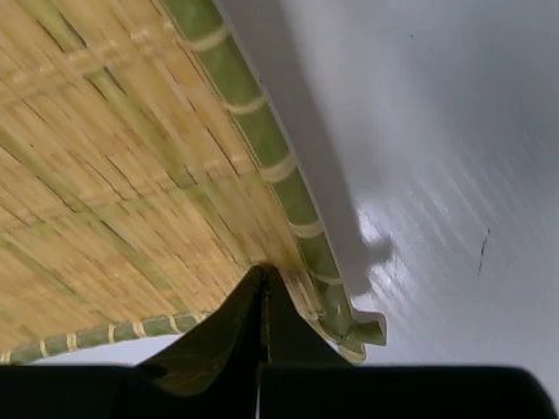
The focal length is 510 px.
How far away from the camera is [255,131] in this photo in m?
0.128

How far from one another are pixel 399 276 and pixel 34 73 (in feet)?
0.386

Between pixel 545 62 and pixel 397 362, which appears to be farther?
pixel 397 362

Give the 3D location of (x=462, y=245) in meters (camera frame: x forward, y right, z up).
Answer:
(0.146, 0.053, -0.010)

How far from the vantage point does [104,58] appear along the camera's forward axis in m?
0.126

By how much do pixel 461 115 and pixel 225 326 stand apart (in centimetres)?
7.8

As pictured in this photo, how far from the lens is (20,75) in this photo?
0.434 ft

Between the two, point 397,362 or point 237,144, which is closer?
point 237,144

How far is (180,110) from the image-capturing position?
0.131m

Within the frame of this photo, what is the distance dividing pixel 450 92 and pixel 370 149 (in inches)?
0.98

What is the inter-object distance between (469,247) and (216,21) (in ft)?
0.305

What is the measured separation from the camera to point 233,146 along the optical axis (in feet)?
0.438

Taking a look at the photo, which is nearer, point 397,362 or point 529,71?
point 529,71

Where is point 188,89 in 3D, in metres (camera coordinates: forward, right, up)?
(0.127, -0.023, 0.030)

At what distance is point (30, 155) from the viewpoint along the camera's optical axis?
147mm

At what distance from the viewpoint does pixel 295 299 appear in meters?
0.161

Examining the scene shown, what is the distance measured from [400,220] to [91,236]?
0.316 ft

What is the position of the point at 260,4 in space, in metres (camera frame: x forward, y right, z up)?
(0.122, -0.005, 0.049)

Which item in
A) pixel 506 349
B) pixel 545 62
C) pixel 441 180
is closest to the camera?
pixel 545 62

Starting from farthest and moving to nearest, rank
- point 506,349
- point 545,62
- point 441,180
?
1. point 506,349
2. point 441,180
3. point 545,62

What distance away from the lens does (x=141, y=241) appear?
0.160m

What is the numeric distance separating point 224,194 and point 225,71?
0.036 meters

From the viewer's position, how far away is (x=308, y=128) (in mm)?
137
